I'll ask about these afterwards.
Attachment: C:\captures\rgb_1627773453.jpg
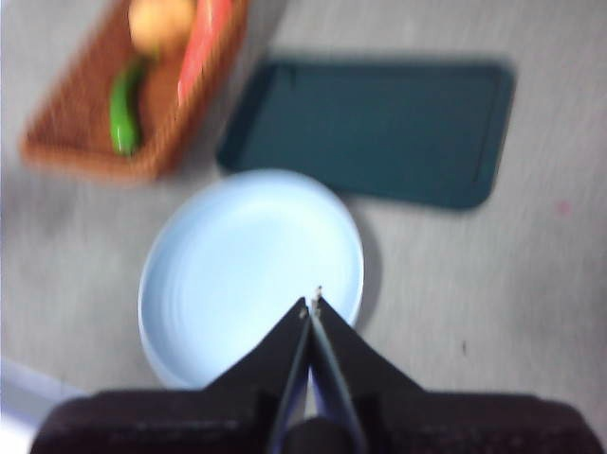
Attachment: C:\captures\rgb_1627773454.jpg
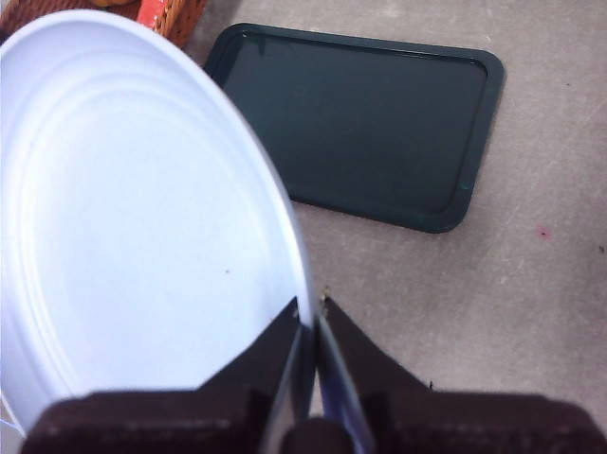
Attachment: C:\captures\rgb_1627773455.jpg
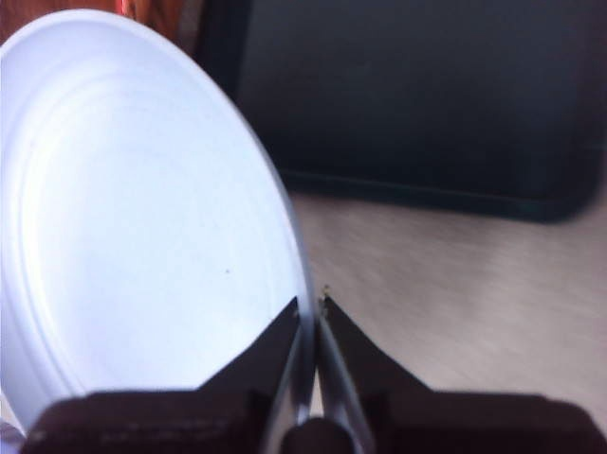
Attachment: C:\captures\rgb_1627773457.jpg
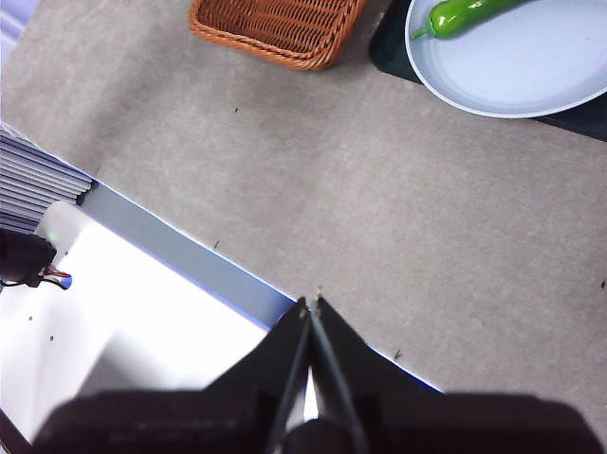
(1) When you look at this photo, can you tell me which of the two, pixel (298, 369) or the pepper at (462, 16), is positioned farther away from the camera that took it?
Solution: The pepper at (462, 16).
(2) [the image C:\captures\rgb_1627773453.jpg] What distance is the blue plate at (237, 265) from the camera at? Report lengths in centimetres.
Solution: Around 39.1 cm.
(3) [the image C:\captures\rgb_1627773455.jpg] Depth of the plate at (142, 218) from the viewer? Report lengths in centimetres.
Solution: Around 17.3 cm.
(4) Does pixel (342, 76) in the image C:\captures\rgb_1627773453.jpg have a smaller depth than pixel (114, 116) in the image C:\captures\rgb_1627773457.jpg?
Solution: Yes.
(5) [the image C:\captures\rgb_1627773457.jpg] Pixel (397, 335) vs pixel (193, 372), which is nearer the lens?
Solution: Pixel (397, 335).
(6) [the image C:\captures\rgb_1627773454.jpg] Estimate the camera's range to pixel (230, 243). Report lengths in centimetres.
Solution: Around 15.5 cm.
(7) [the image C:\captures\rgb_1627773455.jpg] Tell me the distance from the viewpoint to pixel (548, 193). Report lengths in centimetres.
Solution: Around 21.1 cm.
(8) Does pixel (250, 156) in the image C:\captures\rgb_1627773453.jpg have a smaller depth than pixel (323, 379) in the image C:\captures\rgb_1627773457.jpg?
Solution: No.
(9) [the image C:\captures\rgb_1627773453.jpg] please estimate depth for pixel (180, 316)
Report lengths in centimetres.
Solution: Around 38.7 cm.
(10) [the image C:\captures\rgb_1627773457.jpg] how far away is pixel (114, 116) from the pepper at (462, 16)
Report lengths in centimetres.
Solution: Around 44.2 cm.
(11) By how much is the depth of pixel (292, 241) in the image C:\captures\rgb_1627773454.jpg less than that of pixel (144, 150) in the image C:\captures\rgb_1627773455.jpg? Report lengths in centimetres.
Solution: 5.0 cm.
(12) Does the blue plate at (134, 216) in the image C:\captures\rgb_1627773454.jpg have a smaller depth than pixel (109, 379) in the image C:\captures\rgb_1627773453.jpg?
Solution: Yes.
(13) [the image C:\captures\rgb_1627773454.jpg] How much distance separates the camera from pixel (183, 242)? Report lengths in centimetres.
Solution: Around 16.5 cm.
